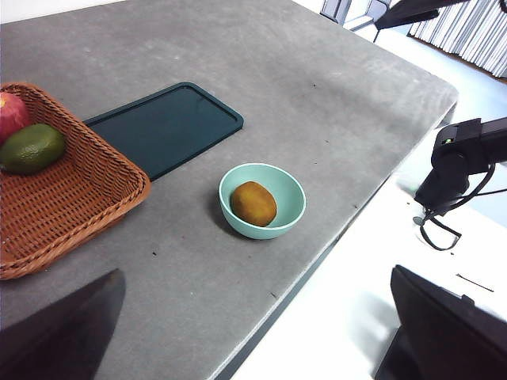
1. In this wrist-cam shot, is the wicker basket @ column 55, row 209 on the left or the right side of the fingers?
left
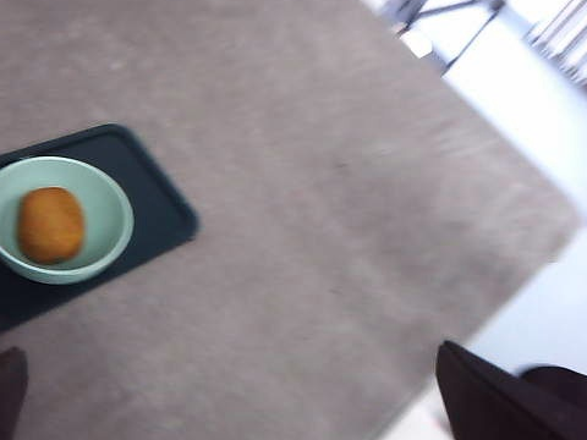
2. In this wrist-cam shot, is the bowl @ column 104, row 202 on the left or the right side of the fingers?
left
